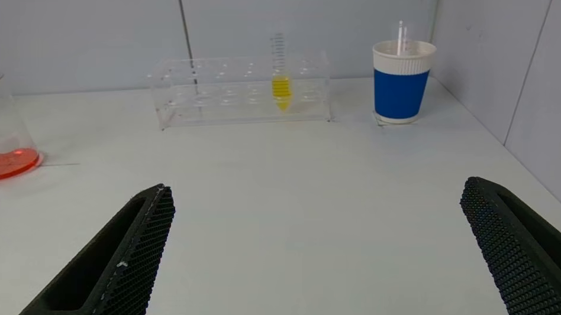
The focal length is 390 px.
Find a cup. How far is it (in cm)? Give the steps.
Location: (402, 67)
Edge pixels: (404, 44), (404, 123)
Apparent size = 123 - 44 = 79 px
Actual size ≈ 10.2 cm
Depth = focal length · actual size / apparent size = 390 · 10.2 / 79 = 50.4 cm
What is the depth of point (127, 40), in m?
0.629
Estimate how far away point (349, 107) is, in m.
0.563
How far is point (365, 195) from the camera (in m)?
0.384
